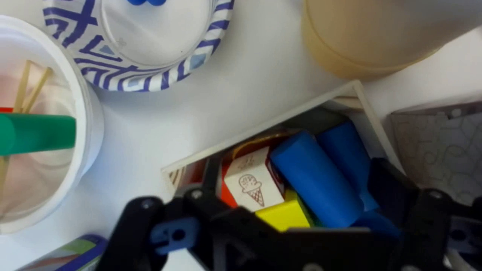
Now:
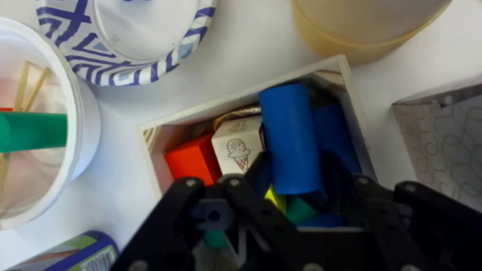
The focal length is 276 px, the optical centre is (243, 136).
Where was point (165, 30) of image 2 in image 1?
[174, 37]
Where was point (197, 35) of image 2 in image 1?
[210, 47]
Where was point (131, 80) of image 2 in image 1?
[141, 87]
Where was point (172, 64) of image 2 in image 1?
[184, 73]
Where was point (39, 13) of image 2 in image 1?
[46, 13]
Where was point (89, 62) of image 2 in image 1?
[96, 65]
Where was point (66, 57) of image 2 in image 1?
[74, 60]
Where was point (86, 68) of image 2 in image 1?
[94, 72]
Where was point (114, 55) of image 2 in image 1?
[120, 59]
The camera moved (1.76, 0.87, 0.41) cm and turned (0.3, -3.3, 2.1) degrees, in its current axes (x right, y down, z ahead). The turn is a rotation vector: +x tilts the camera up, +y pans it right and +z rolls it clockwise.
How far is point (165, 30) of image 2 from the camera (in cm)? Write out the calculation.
Match in image 1: (174, 37)
Lens distortion: small
Without the rotation = (174, 37) rotated by (-0.3, 3.3, -2.1) degrees = (187, 42)
Parallax in x = 187 - 165 = 22 px
Pixels from centre = 187 - 243 = -56 px
Depth = (focal length * move right - pixels from centre * move ahead) / parallax = (276 * 1.76 - (-56) * 0.41) / 22 = (485.76 - (-22.96)) / 22 = 508.72 / 22 = 23.1 cm
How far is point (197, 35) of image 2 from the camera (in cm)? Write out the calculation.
Match in image 1: (210, 47)
Lens distortion: small
Without the rotation = (210, 47) rotated by (-0.3, 3.3, -2.1) degrees = (223, 50)
Parallax in x = 223 - 197 = 26 px
Pixels from centre = 223 - 243 = -20 px
Depth = (focal length * move right - pixels from centre * move ahead) / parallax = (276 * 1.76 - (-20) * 0.41) / 26 = (485.76 - (-8.2)) / 26 = 493.96 / 26 = 19.0 cm
